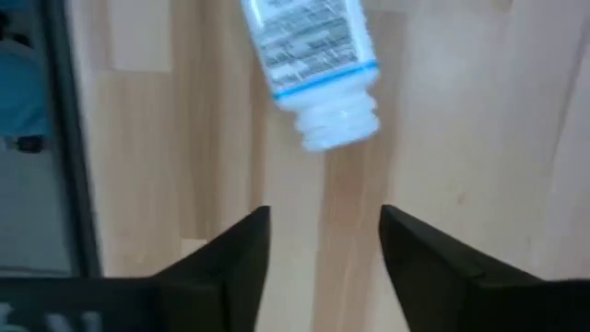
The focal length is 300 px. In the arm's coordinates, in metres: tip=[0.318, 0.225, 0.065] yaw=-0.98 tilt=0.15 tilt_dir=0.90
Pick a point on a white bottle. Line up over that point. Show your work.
White bottle: at (310, 33)
Spot straight below the gripper: (321, 175)
Gap right in the image ~ -0.008 m
Gap up in the image ~ 0.069 m
Image right, in the arm's axes = (cos(yaw), sin(yaw)) = (cos(-0.98), sin(-0.98)) = (0.557, -0.830)
Image up, in the arm's axes = (-sin(yaw), cos(yaw)) = (0.830, 0.557)
Move = gap right * image right + gap up * image up = -0.008 * (0.557, -0.830) + 0.069 * (0.830, 0.557) = (0.053, 0.045) m
New position = tip + move = (0.318, 0.225) + (0.053, 0.045) = (0.371, 0.270) m
Distance to move = sqrt(0.053**2 + 0.045**2) = 0.070 m
Lined up to begin with (within 0.02 m)? 0.070 >= 0.02, so no
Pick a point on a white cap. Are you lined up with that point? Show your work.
White cap: at (338, 121)
Spot straight below the gripper: (321, 175)
Gap right in the image ~ 0.005 m
Gap up in the image ~ 0.034 m
Image right, in the arm's axes = (cos(yaw), sin(yaw)) = (cos(-0.98), sin(-0.98)) = (0.557, -0.830)
Image up, in the arm's axes = (-sin(yaw), cos(yaw)) = (0.830, 0.557)
Move = gap right * image right + gap up * image up = 0.005 * (0.557, -0.830) + 0.034 * (0.830, 0.557) = (0.031, 0.015) m
New position = tip + move = (0.318, 0.225) + (0.031, 0.015) = (0.349, 0.240) m
Distance to move = sqrt(0.031**2 + 0.015**2) = 0.034 m
Lined up (within 0.02 m)? 0.034 >= 0.02, so no
